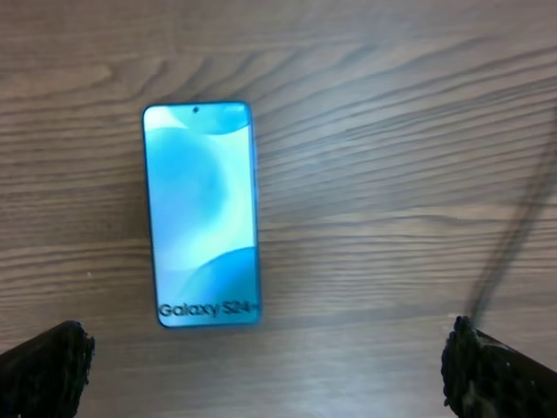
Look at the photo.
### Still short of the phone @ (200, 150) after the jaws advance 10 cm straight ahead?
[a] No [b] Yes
b

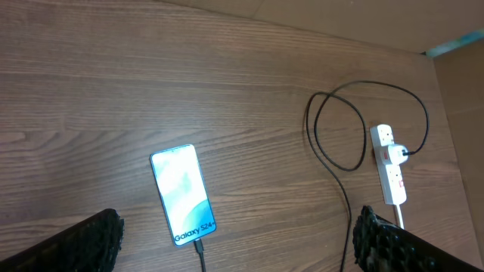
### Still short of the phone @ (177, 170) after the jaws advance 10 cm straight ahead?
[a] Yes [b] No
a

